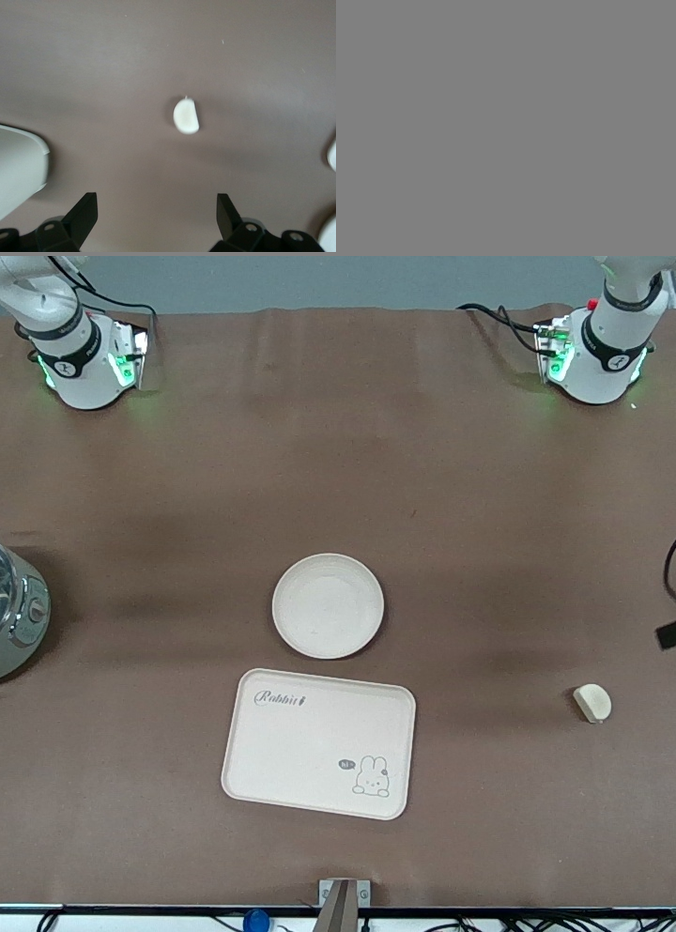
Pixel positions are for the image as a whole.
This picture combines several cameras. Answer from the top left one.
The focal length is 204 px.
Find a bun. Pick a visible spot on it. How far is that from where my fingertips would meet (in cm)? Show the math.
Where the fingertips would meet: at (157, 204), depth ≈ 16.4 cm
Bun: at (186, 116), depth ≈ 36.8 cm
Ahead = object depth − fingertip depth = 36.8 − 16.4 = 20.4 cm
Right of the fingertips ≈ 4.1 cm
Down from the fingertips ≈ -8.3 cm
Total distance = √(ahead² + right² + down²) = √(20.4² + 4.1² + (-8.3)²) = 22.4 cm
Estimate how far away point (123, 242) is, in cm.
47.0
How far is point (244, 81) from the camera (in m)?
0.386
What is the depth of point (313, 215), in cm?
44.9
